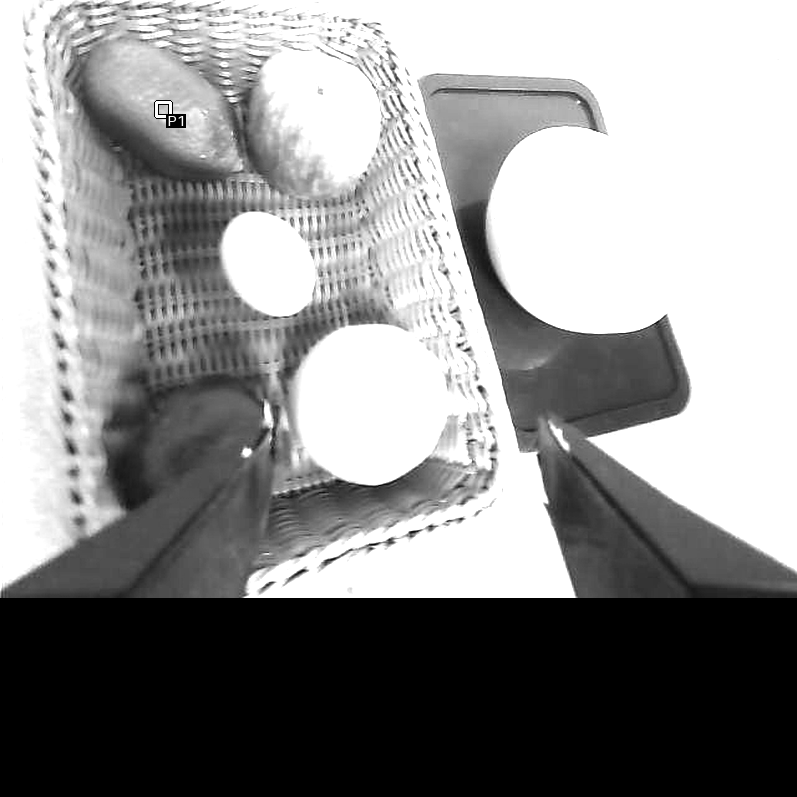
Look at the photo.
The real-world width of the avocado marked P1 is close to 5 cm.
